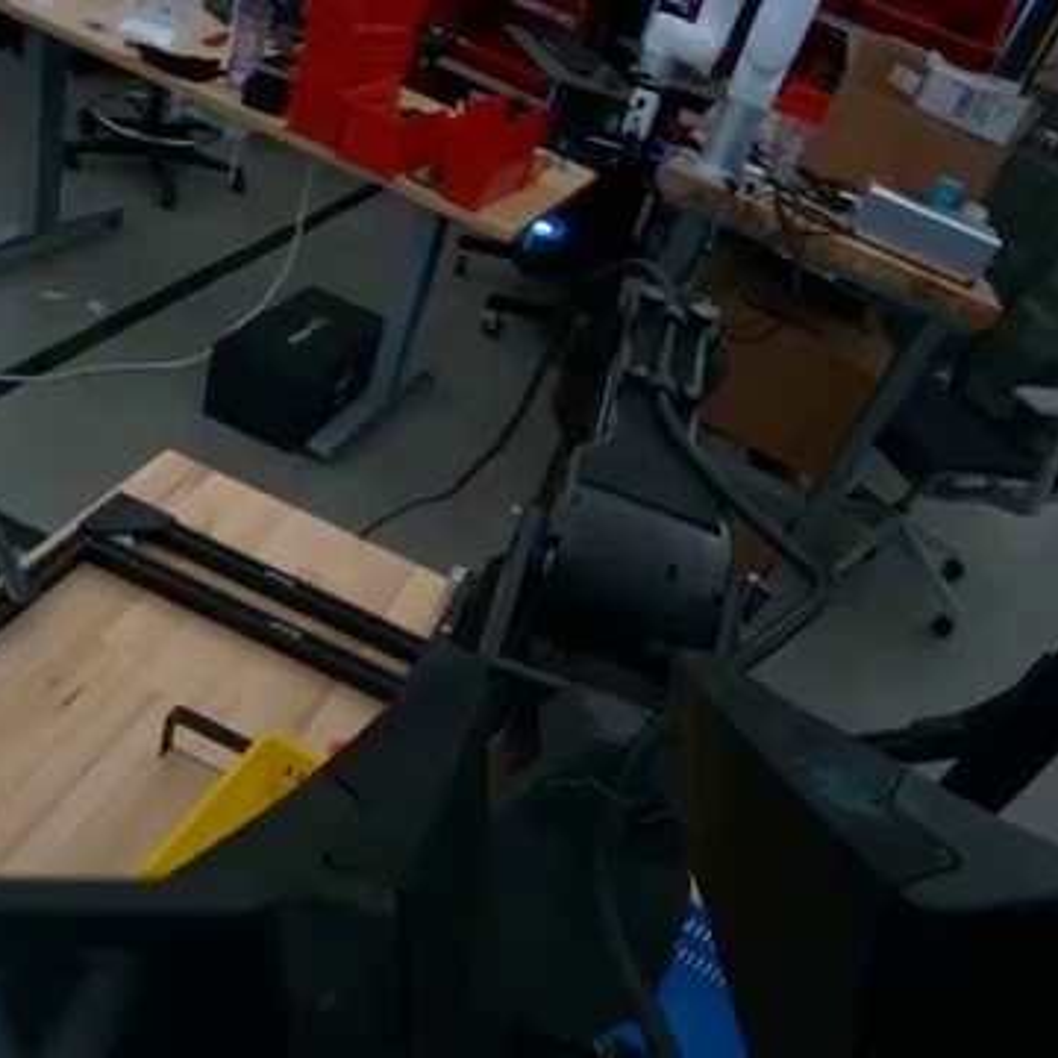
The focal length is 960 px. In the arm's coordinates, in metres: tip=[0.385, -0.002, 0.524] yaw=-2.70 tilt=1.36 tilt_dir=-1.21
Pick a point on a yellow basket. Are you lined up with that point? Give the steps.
Yellow basket: pixel (274, 765)
Going straight down, the gripper lands: below the picture
Error right in the picture ≈ -0.026 m
Error up in the picture ≈ 0.266 m
Picture right, in the arm's axes = (cos(yaw), sin(yaw)) = (cos(-2.70), sin(-2.70)) = (-0.904, -0.427)
Picture up, in the arm's axes = (-sin(yaw), cos(yaw)) = (0.427, -0.904)
Move = error right × picture right + error up × picture up = -0.026 × (-0.904, -0.427) + 0.266 × (0.427, -0.904) = (0.137, -0.229) m
Goal = tip + move = (0.385, -0.002) + (0.137, -0.229) = (0.522, -0.231) m
Distance to move = √(0.137² + (-0.229)²) = 0.267 m
Lined up (within 0.02 m)? 0.267 ≥ 0.02, so no
